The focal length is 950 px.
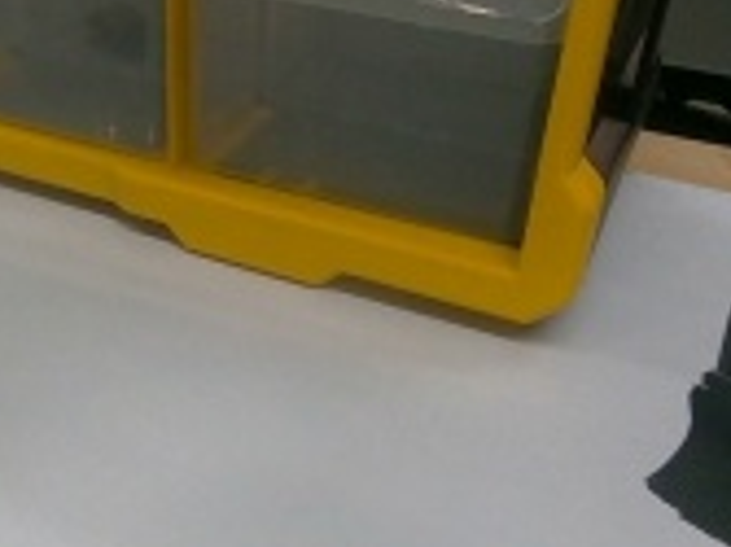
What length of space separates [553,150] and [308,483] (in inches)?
4.34

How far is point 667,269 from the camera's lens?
343mm

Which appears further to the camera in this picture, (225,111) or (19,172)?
(19,172)

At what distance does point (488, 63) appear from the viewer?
26.9cm

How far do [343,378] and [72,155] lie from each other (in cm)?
13.2

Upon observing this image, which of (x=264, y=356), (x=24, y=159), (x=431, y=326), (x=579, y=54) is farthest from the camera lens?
(x=24, y=159)

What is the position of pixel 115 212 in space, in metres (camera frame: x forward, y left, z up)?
(0.343, 0.092, 0.023)

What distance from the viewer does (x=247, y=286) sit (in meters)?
0.31

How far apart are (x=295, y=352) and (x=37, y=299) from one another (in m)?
0.08

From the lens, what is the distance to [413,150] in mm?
292

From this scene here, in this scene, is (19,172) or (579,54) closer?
(579,54)

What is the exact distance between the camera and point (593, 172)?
273 mm

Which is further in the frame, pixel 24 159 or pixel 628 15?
pixel 24 159

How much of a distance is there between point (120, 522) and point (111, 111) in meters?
0.16

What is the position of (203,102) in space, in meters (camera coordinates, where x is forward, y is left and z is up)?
(0.309, 0.054, 0.056)

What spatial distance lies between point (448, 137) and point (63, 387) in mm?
132

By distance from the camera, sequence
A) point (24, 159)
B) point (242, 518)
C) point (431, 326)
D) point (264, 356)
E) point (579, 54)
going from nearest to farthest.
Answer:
1. point (242, 518)
2. point (579, 54)
3. point (264, 356)
4. point (431, 326)
5. point (24, 159)

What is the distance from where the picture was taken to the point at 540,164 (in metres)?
0.27

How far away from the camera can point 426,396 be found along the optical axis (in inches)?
10.66

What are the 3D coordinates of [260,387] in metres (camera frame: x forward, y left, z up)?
(0.266, 0.030, -0.032)

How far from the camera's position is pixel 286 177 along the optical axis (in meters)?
0.31

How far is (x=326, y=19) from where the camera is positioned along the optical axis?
0.28 m

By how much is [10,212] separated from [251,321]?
0.365 feet
